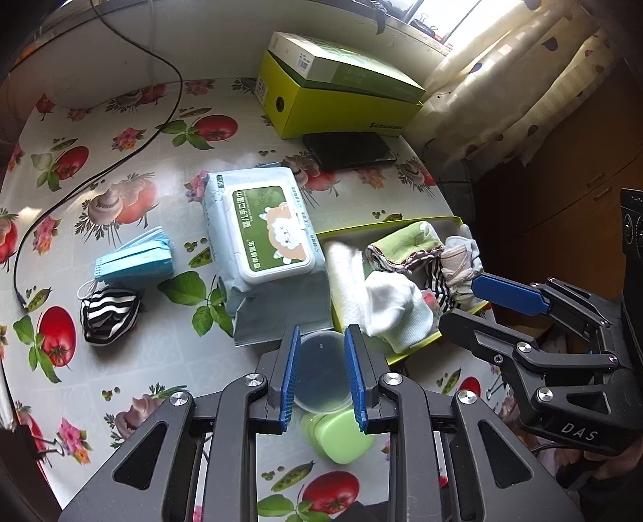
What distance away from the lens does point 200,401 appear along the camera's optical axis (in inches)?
2.78

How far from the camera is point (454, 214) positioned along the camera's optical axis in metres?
0.714

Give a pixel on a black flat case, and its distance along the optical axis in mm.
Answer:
(347, 150), 361 mm

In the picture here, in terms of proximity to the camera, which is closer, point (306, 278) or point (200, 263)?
point (306, 278)

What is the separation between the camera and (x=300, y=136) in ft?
1.140

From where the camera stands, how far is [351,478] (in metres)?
0.206

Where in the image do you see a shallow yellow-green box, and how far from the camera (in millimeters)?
(402, 221), 309 millimeters

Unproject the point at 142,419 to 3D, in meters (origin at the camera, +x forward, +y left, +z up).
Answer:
(0.160, 0.172, -0.145)

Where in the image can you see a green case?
(341, 437)

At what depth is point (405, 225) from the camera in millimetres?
315

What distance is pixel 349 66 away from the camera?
23.9 cm

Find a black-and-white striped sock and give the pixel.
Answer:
(108,317)

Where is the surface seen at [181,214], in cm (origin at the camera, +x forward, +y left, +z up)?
(24.3, 15.6, 6.3)

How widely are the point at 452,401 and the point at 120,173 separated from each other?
1.262 ft

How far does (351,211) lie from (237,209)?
17.3 centimetres

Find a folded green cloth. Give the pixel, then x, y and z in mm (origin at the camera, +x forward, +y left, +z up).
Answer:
(406, 241), at (291, -107, 35)

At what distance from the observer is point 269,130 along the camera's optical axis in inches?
13.13

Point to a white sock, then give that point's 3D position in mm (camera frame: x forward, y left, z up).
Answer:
[390,305], at (232, -68, -35)

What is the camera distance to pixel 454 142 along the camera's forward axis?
1.505 ft

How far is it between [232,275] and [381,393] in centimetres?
14.8

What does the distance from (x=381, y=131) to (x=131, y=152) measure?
43.5cm

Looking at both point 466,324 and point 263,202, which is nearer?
point 466,324

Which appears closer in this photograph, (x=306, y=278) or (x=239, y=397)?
(x=239, y=397)
